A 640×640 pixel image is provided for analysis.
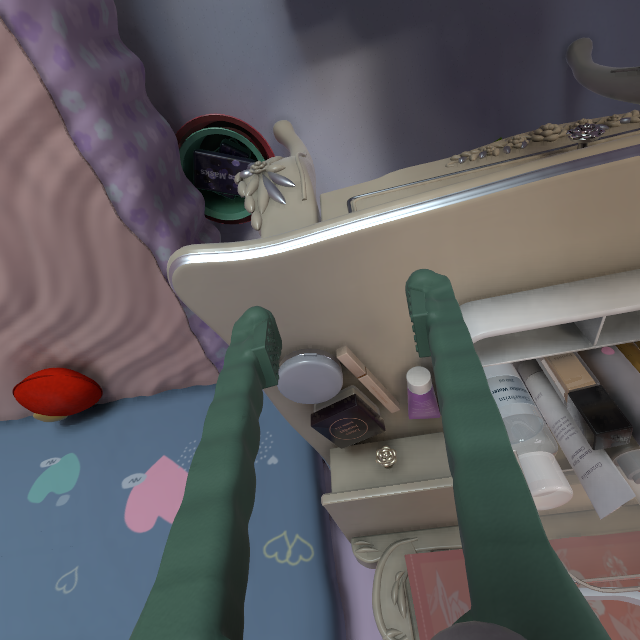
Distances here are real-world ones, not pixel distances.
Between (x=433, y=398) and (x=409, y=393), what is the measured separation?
3.1cm

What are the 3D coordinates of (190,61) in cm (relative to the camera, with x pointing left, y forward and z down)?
(29.8, 86.3, -59.4)

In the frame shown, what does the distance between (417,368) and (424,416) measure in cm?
9.3

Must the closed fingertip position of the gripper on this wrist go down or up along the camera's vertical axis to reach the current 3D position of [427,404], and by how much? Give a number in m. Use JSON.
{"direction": "down", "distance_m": 0.105}

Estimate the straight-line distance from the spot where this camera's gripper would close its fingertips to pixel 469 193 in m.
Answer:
0.21

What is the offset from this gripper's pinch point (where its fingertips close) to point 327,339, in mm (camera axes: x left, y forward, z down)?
(2, 240, 24)

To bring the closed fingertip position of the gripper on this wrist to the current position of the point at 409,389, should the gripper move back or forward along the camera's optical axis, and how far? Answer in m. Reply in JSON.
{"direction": "forward", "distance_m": 0.272}

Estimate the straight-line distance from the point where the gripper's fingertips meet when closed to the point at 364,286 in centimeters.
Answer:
20.0

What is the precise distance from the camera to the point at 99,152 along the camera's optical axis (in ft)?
1.94

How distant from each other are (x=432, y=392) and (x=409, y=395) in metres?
0.03

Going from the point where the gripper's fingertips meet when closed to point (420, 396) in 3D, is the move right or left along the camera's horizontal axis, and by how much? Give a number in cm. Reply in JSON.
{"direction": "right", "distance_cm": 10.8}

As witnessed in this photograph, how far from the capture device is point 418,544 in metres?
0.53

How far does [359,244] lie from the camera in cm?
33.7

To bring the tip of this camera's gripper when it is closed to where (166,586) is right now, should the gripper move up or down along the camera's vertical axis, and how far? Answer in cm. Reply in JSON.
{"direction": "down", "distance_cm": 4.7}

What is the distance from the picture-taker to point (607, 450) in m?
0.35

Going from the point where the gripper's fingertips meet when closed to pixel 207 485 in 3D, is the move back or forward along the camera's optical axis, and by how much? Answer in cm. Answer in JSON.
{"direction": "back", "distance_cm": 9.0}

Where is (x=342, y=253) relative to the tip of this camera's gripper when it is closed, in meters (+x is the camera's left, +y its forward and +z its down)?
(-0.011, 0.170, -0.058)

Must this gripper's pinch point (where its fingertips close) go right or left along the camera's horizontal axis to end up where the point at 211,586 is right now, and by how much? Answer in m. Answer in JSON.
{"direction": "left", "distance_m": 0.028}

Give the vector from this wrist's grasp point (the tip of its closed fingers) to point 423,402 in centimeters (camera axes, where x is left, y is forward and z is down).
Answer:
(-11.4, 27.8, 10.1)

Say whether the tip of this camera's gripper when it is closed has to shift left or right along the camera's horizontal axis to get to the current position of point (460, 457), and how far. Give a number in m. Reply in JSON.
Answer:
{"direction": "right", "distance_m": 0.018}
